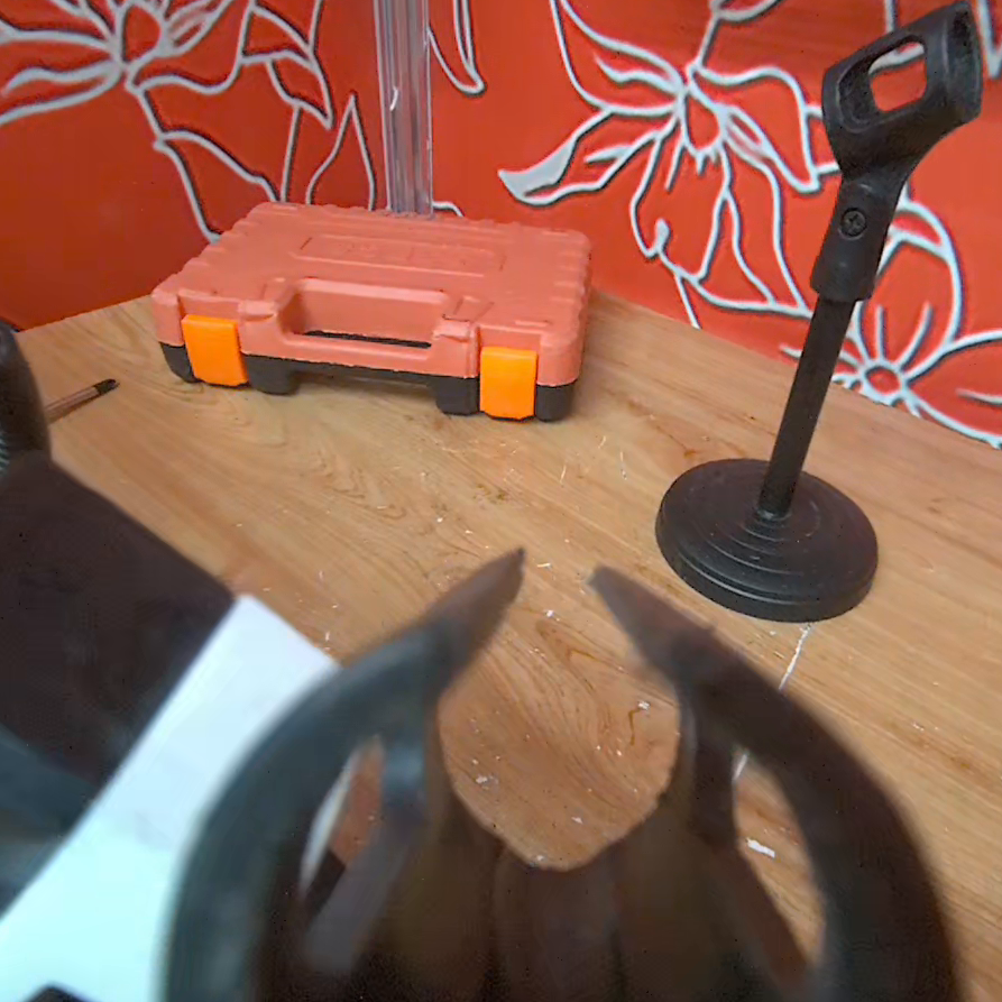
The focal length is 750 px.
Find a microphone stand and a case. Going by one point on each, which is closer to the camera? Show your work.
Microphone stand: at (768, 560), depth ≈ 37.2 cm
Case: at (376, 295), depth ≈ 48.4 cm
Comparison: 37.2 < 48.4
Answer: microphone stand
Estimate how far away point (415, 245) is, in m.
0.544
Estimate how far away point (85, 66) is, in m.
0.549
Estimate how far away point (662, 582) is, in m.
0.380
